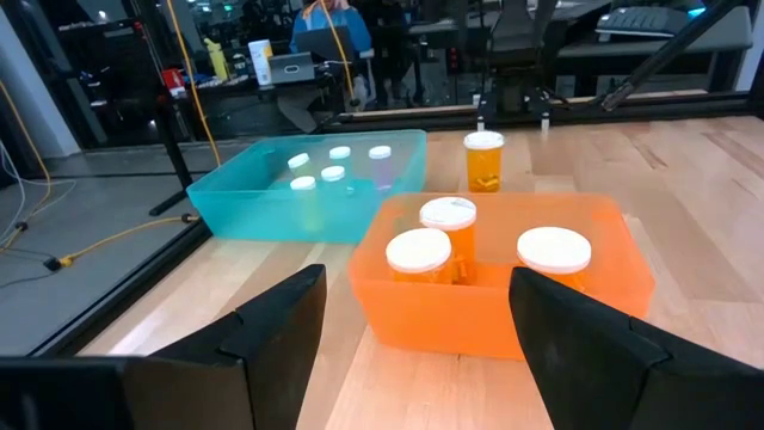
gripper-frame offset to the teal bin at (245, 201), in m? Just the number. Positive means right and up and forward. -0.166, -0.071, 0.309
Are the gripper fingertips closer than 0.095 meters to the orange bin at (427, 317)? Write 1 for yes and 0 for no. 0
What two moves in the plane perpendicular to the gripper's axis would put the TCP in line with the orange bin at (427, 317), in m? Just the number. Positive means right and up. 0.019, -0.102
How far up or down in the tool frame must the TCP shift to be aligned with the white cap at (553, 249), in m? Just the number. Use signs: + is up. -0.053
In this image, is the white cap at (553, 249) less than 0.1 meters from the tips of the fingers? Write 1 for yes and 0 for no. 0
